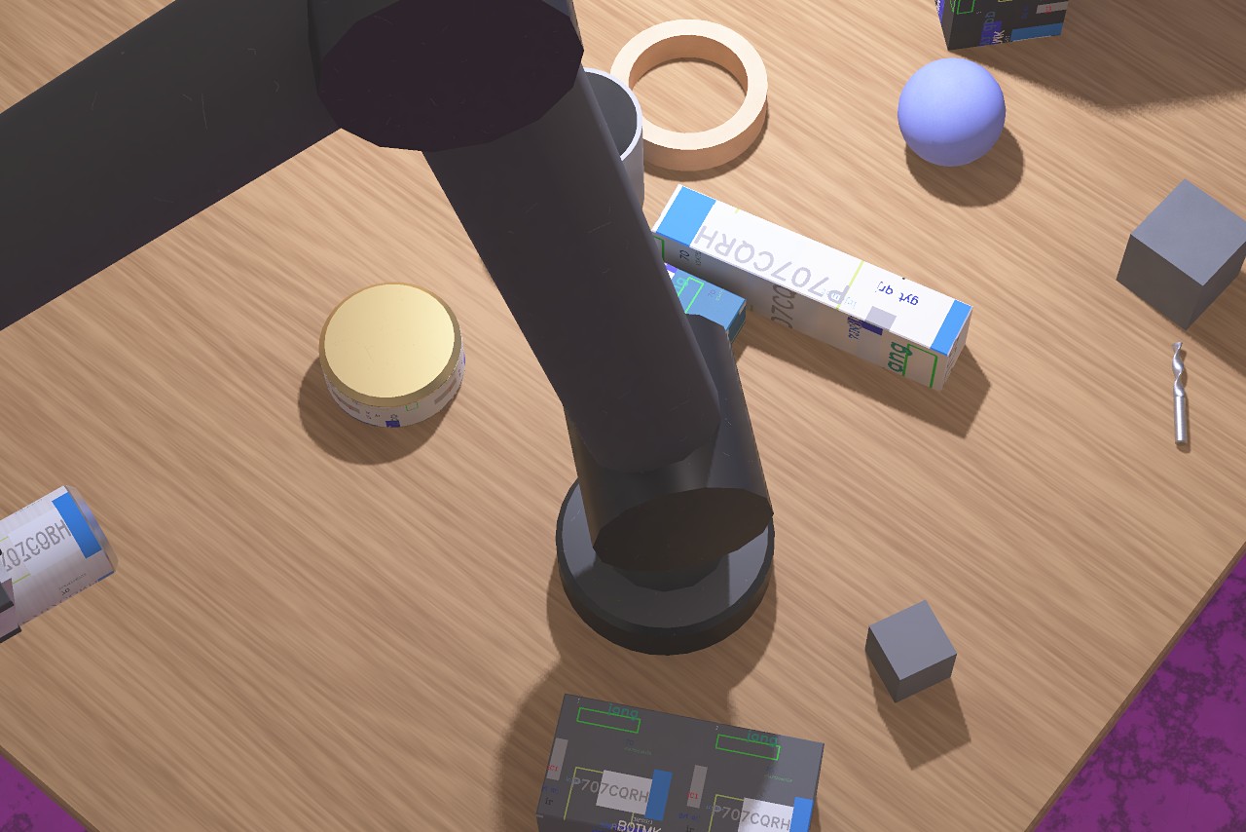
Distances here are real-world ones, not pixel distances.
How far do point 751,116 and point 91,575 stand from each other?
0.51m

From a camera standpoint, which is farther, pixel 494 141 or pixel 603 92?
pixel 603 92

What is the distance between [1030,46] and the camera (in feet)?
4.99

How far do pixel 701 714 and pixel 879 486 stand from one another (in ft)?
0.58

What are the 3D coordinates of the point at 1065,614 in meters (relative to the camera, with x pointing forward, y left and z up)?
(1.336, -0.252, -0.113)

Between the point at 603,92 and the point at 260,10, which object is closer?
the point at 260,10

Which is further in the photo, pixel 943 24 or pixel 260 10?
pixel 943 24

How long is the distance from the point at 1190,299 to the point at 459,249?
0.44 m

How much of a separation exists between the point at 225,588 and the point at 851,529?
364 mm

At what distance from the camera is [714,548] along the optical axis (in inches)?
48.49

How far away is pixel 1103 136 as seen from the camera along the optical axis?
58.49 inches

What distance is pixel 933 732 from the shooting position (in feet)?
4.28

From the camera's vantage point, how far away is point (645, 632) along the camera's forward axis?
1.30 metres

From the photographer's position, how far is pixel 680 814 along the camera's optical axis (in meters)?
1.20

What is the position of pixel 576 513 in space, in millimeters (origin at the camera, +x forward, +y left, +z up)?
(1333, 26, -56)

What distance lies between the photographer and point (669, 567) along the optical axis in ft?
4.08

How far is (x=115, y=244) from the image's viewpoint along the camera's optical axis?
901 mm
